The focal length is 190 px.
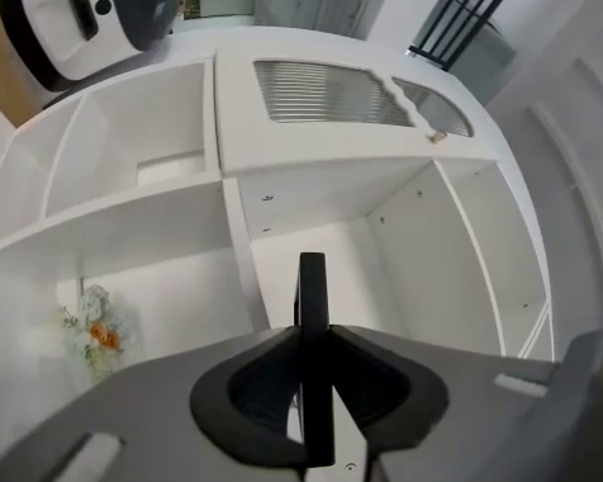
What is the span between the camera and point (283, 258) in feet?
1.367

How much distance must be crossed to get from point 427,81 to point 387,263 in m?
0.513

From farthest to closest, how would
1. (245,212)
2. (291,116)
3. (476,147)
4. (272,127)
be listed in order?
1. (476,147)
2. (245,212)
3. (291,116)
4. (272,127)

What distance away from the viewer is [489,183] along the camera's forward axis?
364mm

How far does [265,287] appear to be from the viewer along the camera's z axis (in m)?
0.394

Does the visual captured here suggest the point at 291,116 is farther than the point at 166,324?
No

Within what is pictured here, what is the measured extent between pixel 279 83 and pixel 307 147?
146mm

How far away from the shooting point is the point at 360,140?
213 mm

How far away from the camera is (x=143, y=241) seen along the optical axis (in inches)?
10.07

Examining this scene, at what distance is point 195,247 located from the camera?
1.174 ft

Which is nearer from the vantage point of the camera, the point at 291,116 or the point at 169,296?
the point at 291,116

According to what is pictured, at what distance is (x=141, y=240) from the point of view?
0.816 feet

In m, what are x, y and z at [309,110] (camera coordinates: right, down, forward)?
(0.009, -0.174, 0.226)

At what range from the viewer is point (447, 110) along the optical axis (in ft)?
1.093

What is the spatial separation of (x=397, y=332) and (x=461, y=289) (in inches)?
8.34

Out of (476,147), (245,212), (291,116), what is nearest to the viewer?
(291,116)

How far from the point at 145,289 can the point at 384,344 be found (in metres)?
0.475

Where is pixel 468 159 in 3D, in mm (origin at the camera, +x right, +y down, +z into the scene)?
(330, -163, 282)

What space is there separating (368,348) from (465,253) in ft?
0.936

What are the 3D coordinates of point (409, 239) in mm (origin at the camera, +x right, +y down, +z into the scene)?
(218, -3, 350)

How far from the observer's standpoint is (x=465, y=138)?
297 millimetres

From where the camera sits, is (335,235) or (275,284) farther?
(335,235)

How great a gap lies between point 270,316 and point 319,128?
0.349 metres
